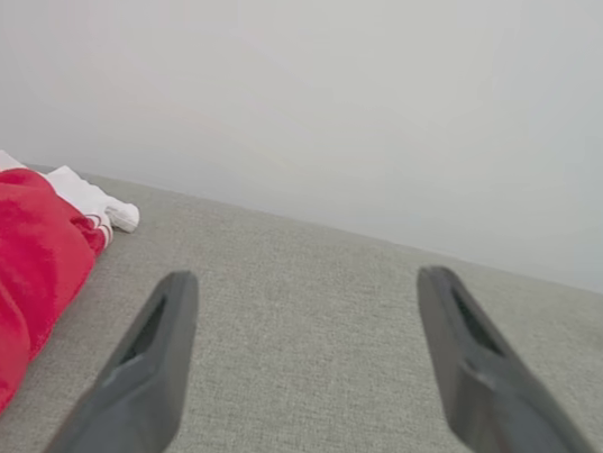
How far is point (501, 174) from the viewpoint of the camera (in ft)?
2.038

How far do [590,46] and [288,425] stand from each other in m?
0.498

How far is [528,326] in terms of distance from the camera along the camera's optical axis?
14.86 inches

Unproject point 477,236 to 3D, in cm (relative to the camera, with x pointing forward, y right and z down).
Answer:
(66.0, 21.3, 1.2)

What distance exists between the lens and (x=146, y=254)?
14.88 inches

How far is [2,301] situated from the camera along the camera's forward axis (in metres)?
0.246

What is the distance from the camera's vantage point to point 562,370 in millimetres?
342

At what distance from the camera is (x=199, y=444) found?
0.843ft

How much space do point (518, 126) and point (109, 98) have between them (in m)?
0.442

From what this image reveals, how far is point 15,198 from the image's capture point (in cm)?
26.4

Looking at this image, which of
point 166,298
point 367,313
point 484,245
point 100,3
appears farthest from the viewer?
point 484,245

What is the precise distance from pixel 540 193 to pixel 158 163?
0.439 meters

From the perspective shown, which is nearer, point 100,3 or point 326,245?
point 326,245

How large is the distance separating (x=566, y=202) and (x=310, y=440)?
1.638 feet

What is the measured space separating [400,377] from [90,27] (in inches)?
17.80

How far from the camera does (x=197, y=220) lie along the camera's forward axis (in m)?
0.430

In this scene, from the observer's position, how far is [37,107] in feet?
1.918

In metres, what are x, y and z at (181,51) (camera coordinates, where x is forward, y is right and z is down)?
(0.553, -0.122, -0.178)

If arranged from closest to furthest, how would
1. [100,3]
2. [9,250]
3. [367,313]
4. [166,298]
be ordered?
[166,298] → [9,250] → [367,313] → [100,3]

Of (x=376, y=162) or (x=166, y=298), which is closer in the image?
(x=166, y=298)

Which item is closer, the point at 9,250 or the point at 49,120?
the point at 9,250

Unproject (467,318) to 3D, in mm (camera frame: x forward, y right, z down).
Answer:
(86, 26, 14)

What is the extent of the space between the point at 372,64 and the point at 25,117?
376mm
